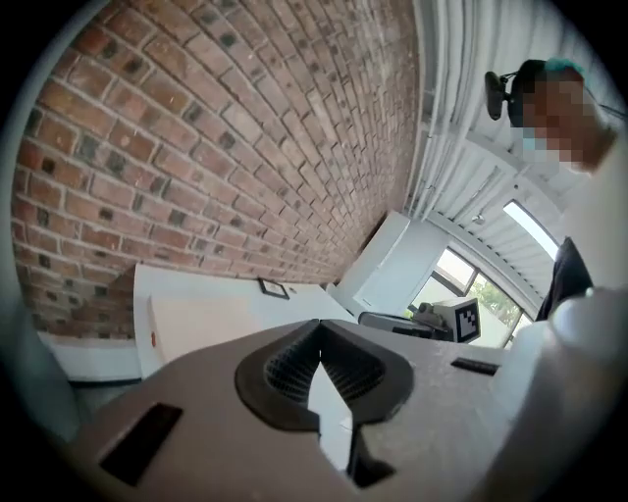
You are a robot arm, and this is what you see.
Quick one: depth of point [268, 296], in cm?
It's 65.4 cm away.

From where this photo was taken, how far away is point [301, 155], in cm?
Somewhere near 48.9 cm.

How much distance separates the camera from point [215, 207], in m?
That's 0.380 m.

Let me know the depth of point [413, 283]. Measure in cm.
Depth: 259.4 cm.

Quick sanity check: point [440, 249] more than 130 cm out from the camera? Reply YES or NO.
YES

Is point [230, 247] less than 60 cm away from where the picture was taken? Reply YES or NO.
YES

